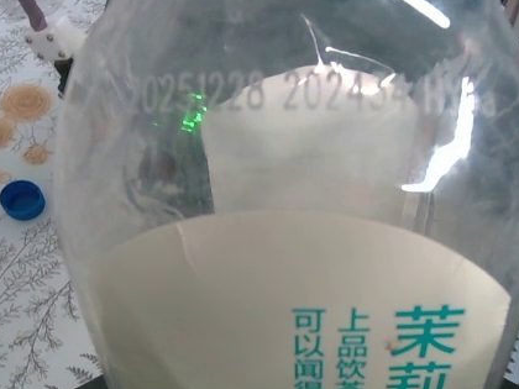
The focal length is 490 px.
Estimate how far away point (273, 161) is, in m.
0.053
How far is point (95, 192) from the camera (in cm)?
6.1
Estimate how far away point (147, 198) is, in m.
0.057
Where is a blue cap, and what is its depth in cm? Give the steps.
Location: (22, 199)
Endpoints: (22, 180), (22, 220)
Size in pixels = 220 − 180 = 40 px
Real size ≈ 3.3 cm
Distance = focal length × real size ÷ size in pixels = 490 × 3.3 ÷ 40 = 40.4 cm
